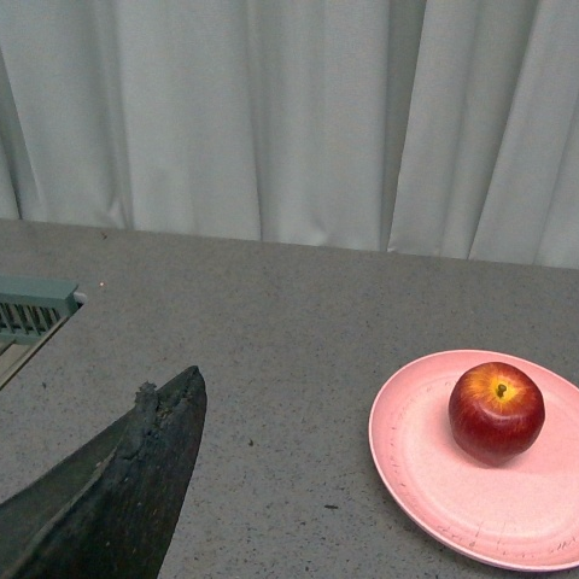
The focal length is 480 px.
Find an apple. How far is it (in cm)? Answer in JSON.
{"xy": [496, 403], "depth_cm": 39.4}
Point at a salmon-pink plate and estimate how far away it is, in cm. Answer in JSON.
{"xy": [547, 512], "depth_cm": 38.7}
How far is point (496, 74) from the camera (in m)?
0.611
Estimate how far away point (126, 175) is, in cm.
73.2
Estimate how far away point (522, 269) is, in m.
0.732
